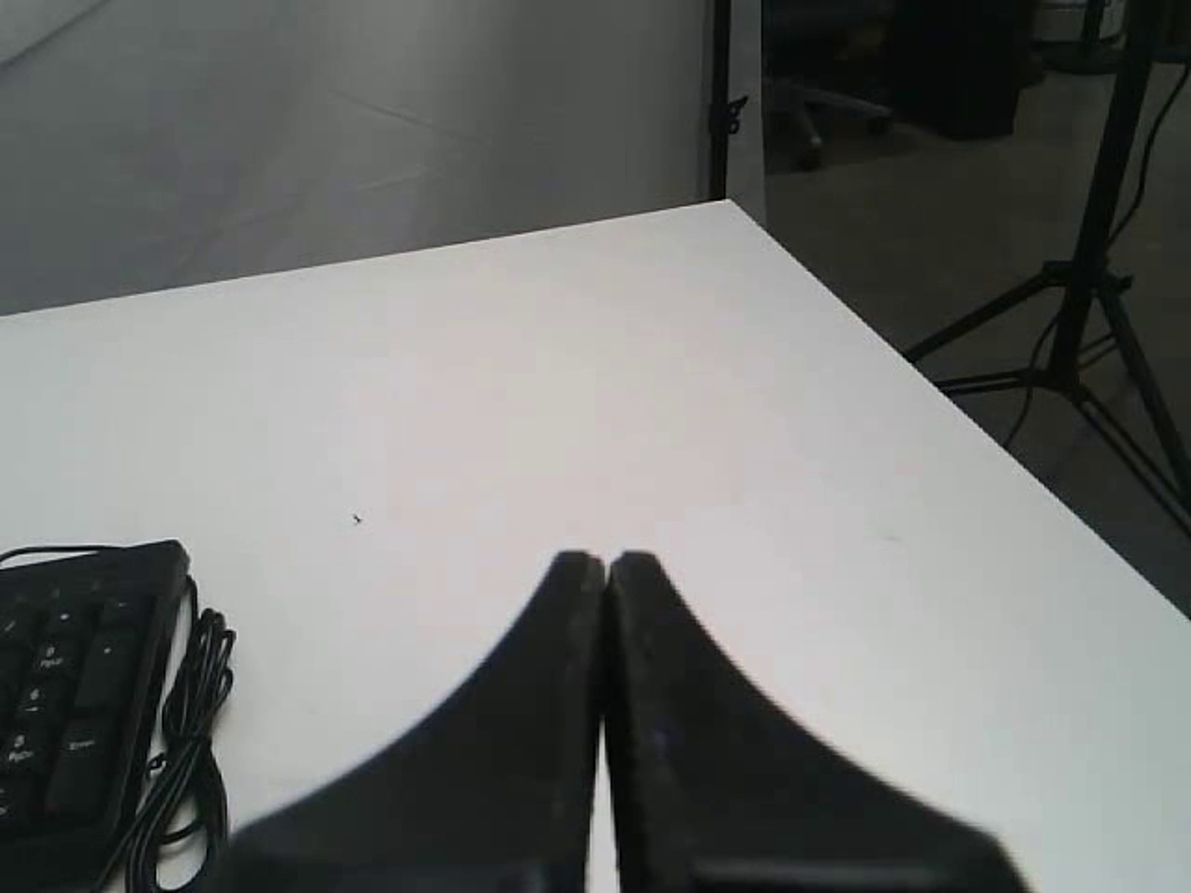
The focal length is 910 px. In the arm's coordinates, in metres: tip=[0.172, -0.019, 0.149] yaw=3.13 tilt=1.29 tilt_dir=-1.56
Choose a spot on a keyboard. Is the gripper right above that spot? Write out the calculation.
Keyboard: at (88, 622)
Going straight down, the gripper lands: below the picture
Error right in the picture ~ -0.182 m
Error up in the picture ~ 0.134 m
Picture right, in the arm's axes = (cos(yaw), sin(yaw)) = (cos(3.13), sin(3.13)) = (-1.000, 0.012)
Picture up, in the arm's axes = (-sin(yaw), cos(yaw)) = (-0.012, -1.000)
Move = error right * picture right + error up * picture up = -0.182 * (-1.000, 0.012) + 0.134 * (-0.012, -1.000) = (0.180, -0.136) m
Target = tip + move = (0.172, -0.019) + (0.180, -0.136) = (0.352, -0.155) m
Length of the move = sqrt(0.180**2 + (-0.136)**2) = 0.226 m
Lined up (within 0.02 m)? 0.226 >= 0.02, so no
